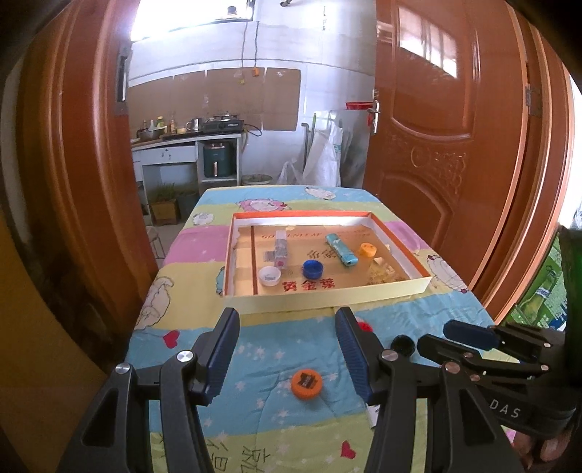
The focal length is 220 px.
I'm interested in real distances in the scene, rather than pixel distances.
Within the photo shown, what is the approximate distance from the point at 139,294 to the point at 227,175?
1637mm

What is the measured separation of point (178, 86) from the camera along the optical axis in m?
1.485

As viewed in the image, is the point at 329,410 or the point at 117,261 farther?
the point at 117,261

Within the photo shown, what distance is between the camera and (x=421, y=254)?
1.333 feet

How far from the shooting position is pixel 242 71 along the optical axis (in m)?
1.527

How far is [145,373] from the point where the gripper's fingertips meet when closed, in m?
0.087

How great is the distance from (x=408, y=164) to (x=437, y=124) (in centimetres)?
23.5

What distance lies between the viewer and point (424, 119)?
0.621 meters

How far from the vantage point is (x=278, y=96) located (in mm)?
1724

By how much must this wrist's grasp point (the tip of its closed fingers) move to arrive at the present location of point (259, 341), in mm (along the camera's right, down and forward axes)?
(-33, 62, 103)

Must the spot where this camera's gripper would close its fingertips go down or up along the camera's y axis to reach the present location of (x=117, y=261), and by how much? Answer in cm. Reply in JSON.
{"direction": "up", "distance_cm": 2.6}

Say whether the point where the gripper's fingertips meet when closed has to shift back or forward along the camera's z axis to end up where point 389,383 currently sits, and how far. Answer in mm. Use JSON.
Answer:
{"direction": "back", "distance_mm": 68}

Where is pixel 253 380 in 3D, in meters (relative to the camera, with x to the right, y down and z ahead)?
(-0.035, 0.124, 0.194)

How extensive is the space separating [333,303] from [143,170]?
1.884m

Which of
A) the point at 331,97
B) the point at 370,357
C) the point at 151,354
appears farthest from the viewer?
the point at 331,97

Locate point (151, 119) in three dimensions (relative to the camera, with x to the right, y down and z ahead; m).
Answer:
(-1.360, -1.335, 1.595)

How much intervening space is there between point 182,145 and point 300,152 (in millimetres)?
1127

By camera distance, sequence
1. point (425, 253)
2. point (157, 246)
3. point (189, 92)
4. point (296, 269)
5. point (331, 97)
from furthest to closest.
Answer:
point (331, 97) → point (189, 92) → point (157, 246) → point (425, 253) → point (296, 269)

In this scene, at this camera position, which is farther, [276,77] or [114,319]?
[276,77]

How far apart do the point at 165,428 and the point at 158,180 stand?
2168mm

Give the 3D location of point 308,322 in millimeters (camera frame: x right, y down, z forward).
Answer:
(23, 82, 259)

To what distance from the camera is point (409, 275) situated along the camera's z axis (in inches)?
13.36

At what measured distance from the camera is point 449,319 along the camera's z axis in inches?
10.24

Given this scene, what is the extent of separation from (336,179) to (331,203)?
1.033 meters

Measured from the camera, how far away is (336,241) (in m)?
0.384

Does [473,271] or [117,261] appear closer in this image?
[117,261]

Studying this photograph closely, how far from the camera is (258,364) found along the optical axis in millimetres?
210
